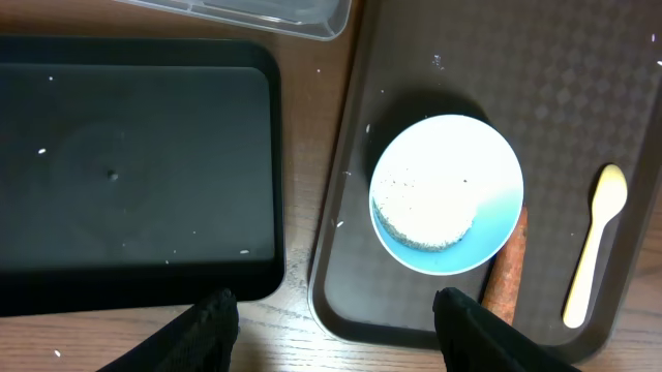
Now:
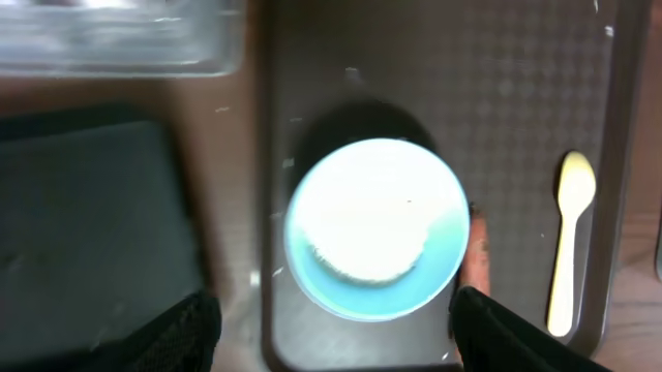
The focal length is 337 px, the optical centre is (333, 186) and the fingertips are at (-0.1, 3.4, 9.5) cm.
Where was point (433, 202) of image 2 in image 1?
[489, 184]
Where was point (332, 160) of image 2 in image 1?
[415, 130]
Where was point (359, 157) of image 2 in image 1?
[439, 132]
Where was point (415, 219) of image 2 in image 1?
[468, 198]
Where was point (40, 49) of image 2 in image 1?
out of view
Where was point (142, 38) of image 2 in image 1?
out of view
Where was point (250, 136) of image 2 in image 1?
[339, 99]
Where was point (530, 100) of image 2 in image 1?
[582, 112]
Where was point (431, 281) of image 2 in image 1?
[476, 253]
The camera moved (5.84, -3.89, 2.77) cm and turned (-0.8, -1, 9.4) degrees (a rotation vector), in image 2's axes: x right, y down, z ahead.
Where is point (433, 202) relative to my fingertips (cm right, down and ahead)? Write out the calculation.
Same point in image 1: (489, 184)
Lens distortion: small
Without the rotation = (489, 184) rotated by (0.8, 1, -9.4) degrees = (493, 153)
Shift in x = 493 - 433 = 60 px
Pixels from centre = 493 - 333 = 160 px
Depth = (focal length * move right - pixels from centre * move ahead) / shift = (337 * 5.84 - 160 * 2.77) / 60 = (1968.08 - 443.2) / 60 = 1524.88 / 60 = 25.4 cm
Right of the camera = (x - centre x) * depth / focal length = (433 - 333) * 25.4 / 337 = 7.5 cm
Down from the camera = (y - centre y) * depth / focal length = (202 - 186) * 25.4 / 337 = 1.2 cm
From the fingertips = (right, down, depth) - fingertips = (7.5, 1.2, 25.4) - (-0.1, 3.4, 9.5) = (7.6, -2.2, 15.9) cm
Between the fingers? no
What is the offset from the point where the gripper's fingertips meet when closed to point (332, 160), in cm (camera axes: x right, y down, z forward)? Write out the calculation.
Same point in image 1: (415, 130)
Lens distortion: small
Without the rotation = (415, 130) rotated by (0.8, 1, -9.4) degrees = (411, 112)
Shift in x = 411 - 332 = 79 px
Pixels from centre = 411 - 333 = 78 px
Depth = (focal length * move right - pixels from centre * move ahead) / shift = (337 * 5.84 - 78 * 2.77) / 79 = (1968.08 - 216.06) / 79 = 1752.02 / 79 = 22.2 cm
Right of the camera = (x - centre x) * depth / focal length = (332 - 333) * 22.2 / 337 = -0.1 cm
Down from the camera = (y - centre y) * depth / focal length = (160 - 186) * 22.2 / 337 = -1.7 cm
From the fingertips = (right, down, depth) - fingertips = (-0.1, -1.7, 22.2) - (-0.1, 3.4, 9.5) = (0.0, -5.1, 12.7) cm
Between the fingers? no
